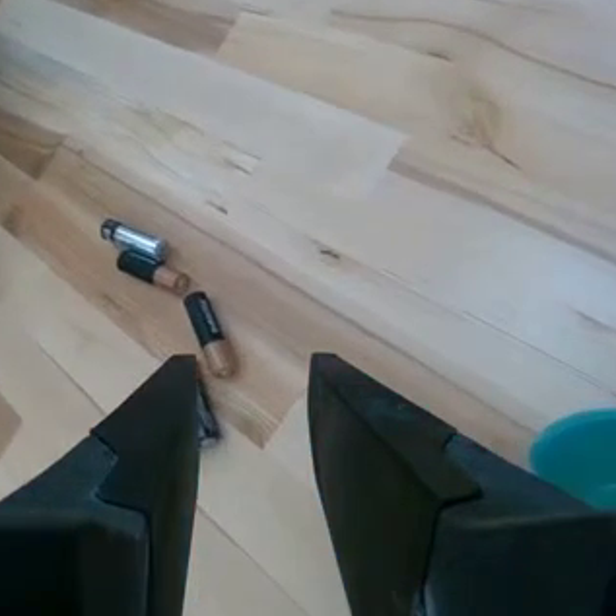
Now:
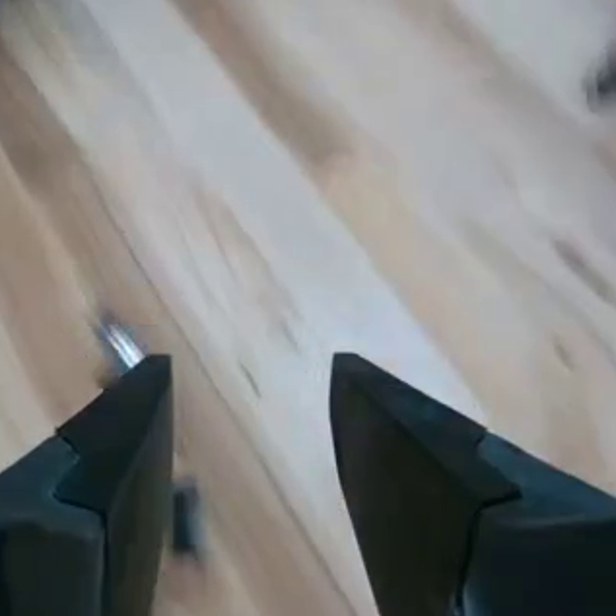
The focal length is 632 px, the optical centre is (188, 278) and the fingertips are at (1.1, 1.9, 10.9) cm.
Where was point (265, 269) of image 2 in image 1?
[203, 134]
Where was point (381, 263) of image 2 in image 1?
[283, 79]
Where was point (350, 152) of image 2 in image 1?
[233, 23]
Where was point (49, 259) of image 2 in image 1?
[66, 214]
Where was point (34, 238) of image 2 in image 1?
[52, 207]
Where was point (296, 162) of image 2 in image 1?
[203, 56]
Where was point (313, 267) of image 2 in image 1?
[240, 114]
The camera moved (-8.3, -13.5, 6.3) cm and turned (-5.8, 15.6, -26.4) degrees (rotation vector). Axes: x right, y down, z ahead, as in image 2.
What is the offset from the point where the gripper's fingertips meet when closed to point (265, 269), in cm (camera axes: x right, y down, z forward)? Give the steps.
In image 1: (203, 134)
Lens distortion: small
Corrected for the turn = (203, 134) rotated by (5.8, -15.6, 26.4) degrees = (113, 47)
Parallax in y = 47 - 269 = -222 px
Pixels from centre = 47 - 278 = -231 px
Depth = (focal length * move down - pixels from centre * move ahead) / parallax = (632 * (-13.5) - (-231) * 6.3) / (-222) = (-8532 - (-1455.3)) / (-222) = -7076.7 / (-222) = 31.9 cm
Right of the camera = (x - centre x) * depth / focal length = (265 - 188) * 31.9 / 632 = 3.9 cm
Down from the camera = (y - centre y) * depth / focal length = (269 - 278) * 31.9 / 632 = -0.5 cm
From the fingertips = (right, down, depth) - fingertips = (3.9, -0.5, 31.9) - (1.1, 1.9, 10.9) = (2.8, -2.4, 21.0) cm
Is that point where the fingertips would close? no
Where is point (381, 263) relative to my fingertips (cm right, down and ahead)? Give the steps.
In image 1: (283, 79)
Lens distortion: small
Corrected for the turn = (283, 79) rotated by (5.8, -15.6, 26.4) degrees = (211, 39)
Parallax in y = 39 - 263 = -224 px
Pixels from centre = 39 - 278 = -239 px
Depth = (focal length * move down - pixels from centre * move ahead) / parallax = (632 * (-13.5) - (-239) * 6.3) / (-224) = (-8532 - (-1505.7)) / (-224) = -7026.3 / (-224) = 31.4 cm
Right of the camera = (x - centre x) * depth / focal length = (381 - 188) * 31.4 / 632 = 9.6 cm
Down from the camera = (y - centre y) * depth / focal length = (263 - 278) * 31.4 / 632 = -0.7 cm
From the fingertips = (right, down, depth) - fingertips = (9.6, -0.7, 31.4) - (1.1, 1.9, 10.9) = (8.5, -2.6, 20.5) cm
Is that point where the fingertips would close? no
